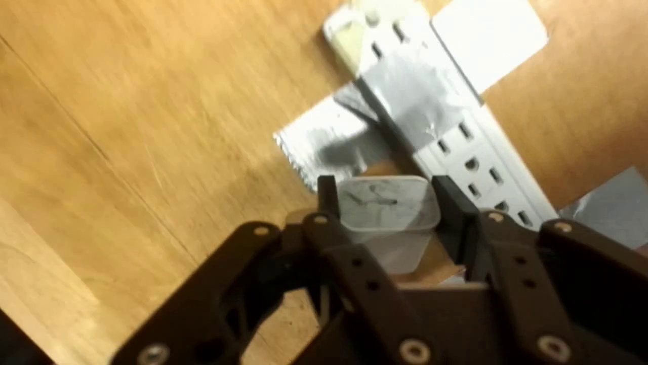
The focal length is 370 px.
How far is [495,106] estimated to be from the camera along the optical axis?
21.6 centimetres

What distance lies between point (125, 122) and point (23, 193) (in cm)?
9.5

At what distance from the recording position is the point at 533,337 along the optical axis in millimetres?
68

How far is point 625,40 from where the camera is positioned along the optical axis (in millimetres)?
202

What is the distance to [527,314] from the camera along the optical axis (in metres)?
0.074

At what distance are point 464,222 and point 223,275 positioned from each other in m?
0.084

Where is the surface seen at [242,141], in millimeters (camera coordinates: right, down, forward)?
(-53, -27, 234)

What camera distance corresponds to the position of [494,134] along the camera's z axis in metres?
0.192

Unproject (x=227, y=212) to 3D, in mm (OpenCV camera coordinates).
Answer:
(-66, 19, 247)

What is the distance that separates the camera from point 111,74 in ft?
0.754

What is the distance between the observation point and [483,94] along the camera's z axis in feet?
0.705

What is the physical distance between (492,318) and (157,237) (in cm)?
23.1

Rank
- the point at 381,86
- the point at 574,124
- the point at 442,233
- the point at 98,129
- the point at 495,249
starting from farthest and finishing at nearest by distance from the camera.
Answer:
the point at 98,129 → the point at 574,124 → the point at 381,86 → the point at 442,233 → the point at 495,249

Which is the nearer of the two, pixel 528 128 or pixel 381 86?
pixel 381 86

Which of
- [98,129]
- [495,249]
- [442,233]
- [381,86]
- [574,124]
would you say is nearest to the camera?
[495,249]

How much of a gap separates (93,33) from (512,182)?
0.258 metres

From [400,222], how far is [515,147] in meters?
0.115

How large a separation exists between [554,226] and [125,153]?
0.241 m

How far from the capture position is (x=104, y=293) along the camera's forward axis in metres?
0.271

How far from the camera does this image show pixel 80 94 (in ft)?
0.770

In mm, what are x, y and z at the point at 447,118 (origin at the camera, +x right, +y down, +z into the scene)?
(63, -34, 192)

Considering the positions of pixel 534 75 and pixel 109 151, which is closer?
pixel 534 75

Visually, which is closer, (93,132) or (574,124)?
(574,124)
